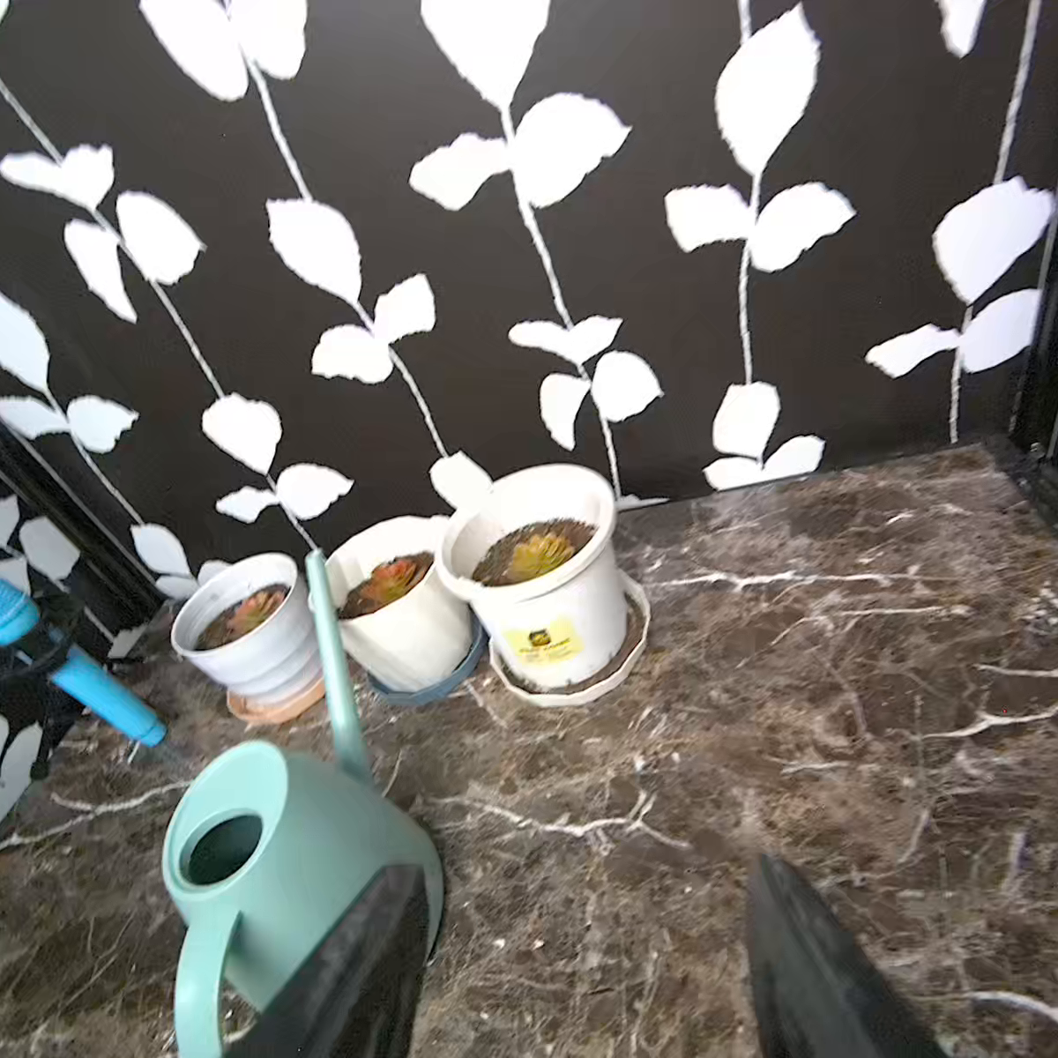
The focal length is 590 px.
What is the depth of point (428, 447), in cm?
74.2
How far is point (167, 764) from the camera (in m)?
0.636
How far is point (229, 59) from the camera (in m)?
0.512
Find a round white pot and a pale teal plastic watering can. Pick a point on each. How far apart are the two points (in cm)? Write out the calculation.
Round white pot: pixel (553, 619), depth ≈ 50.4 cm
Pale teal plastic watering can: pixel (282, 831), depth ≈ 34.0 cm
Gap in the image plane ≈ 17.6 cm
Depth gap = 50.4 - 34.0 = 16.4 cm
Total distance = √(gap in the image plane² + depth gap²) = √(17.6² + 16.4²) = 24.1 cm
